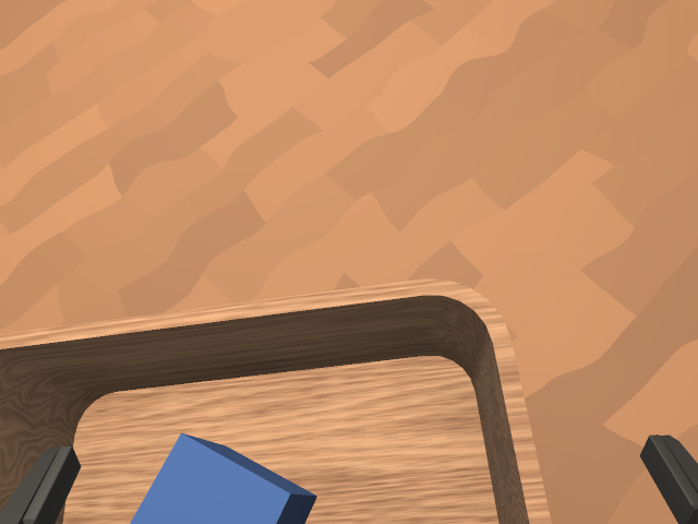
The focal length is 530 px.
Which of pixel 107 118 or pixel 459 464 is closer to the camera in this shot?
pixel 459 464

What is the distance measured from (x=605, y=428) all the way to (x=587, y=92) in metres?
0.161

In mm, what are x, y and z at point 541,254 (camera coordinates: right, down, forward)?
(84, -3, 230)

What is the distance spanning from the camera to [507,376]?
0.464 ft

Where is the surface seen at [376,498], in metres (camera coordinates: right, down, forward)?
(0.010, 0.088, 0.197)

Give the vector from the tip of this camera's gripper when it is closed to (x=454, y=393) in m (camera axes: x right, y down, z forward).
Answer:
(0.039, 0.017, 0.111)

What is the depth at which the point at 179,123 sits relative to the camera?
292 millimetres

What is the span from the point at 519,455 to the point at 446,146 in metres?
0.166

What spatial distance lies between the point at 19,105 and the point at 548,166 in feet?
0.995

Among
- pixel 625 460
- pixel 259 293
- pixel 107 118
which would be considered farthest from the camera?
pixel 107 118

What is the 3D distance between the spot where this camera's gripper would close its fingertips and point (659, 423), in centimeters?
15.2

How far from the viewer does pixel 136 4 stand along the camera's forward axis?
340 mm

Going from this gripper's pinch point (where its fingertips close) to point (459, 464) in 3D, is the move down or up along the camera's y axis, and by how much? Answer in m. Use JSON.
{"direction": "down", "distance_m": 0.041}

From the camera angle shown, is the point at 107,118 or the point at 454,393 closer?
the point at 454,393

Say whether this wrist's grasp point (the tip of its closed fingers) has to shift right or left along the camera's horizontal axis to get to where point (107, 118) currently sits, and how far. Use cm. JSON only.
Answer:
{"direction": "left", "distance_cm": 14.1}

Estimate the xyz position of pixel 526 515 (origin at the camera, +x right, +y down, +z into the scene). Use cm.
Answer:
(4.3, 6.2, 13.0)

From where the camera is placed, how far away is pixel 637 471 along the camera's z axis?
0.191m

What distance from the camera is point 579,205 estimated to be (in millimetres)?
237

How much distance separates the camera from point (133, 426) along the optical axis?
22.2 cm

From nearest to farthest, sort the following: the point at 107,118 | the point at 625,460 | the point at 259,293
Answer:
the point at 625,460, the point at 259,293, the point at 107,118

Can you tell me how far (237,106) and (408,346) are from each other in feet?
0.560

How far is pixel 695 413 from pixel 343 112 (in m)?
0.206

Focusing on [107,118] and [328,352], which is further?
[107,118]

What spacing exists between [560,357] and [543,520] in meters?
0.096

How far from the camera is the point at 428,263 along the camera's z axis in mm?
236

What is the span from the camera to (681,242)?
22.4cm

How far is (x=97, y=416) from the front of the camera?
22.6 centimetres
